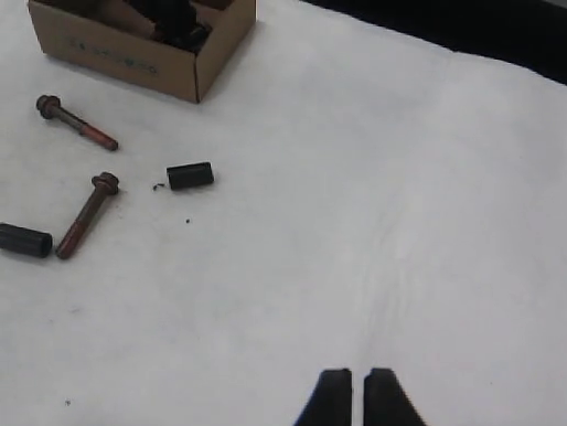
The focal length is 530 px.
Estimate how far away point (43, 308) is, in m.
0.37
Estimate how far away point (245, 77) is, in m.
0.54
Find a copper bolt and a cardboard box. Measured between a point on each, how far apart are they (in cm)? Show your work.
Copper bolt: pixel (49, 107), depth ≈ 45.5 cm
Cardboard box: pixel (73, 38), depth ≈ 48.1 cm
Gap across the image ≈ 6.9 cm
Depth gap = 48.1 - 45.5 = 2.6 cm
Distance = √(gap across the image² + depth gap²) = √(6.9² + 2.6²) = 7.4 cm
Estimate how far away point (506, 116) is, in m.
0.57
